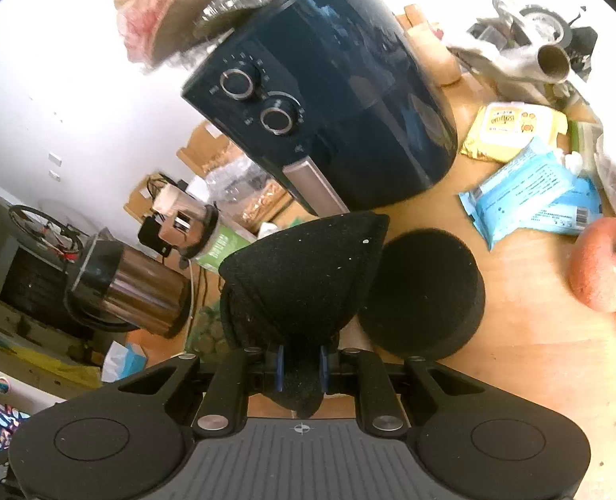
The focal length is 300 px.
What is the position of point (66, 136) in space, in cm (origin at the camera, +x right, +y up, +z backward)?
(-100.0, 49.6, -86.5)

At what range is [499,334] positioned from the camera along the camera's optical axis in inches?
8.43

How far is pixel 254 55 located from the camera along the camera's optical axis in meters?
0.210

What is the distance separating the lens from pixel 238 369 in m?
0.085

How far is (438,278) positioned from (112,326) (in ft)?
2.064

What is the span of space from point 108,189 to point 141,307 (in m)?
0.997

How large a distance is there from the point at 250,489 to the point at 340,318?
82 mm

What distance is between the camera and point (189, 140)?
0.792m

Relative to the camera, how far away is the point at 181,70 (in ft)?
2.013

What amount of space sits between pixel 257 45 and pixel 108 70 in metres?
0.758

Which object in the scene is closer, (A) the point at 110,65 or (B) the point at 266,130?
(B) the point at 266,130

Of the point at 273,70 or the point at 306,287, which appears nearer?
the point at 306,287

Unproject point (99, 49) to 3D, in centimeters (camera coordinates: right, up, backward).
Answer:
(-57.1, 57.3, -53.0)

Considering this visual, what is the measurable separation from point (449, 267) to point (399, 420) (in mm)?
200

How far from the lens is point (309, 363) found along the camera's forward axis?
114 millimetres

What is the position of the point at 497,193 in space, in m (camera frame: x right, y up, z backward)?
(0.185, 0.058, -0.245)

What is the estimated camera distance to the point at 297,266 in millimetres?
122

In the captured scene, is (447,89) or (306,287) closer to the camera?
(306,287)

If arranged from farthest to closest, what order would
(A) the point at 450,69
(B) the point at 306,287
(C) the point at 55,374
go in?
(C) the point at 55,374
(A) the point at 450,69
(B) the point at 306,287

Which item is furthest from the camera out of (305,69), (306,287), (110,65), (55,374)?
(55,374)

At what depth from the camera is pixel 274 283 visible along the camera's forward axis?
11.9 centimetres

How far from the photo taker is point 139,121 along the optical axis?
784mm

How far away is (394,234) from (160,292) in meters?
0.449
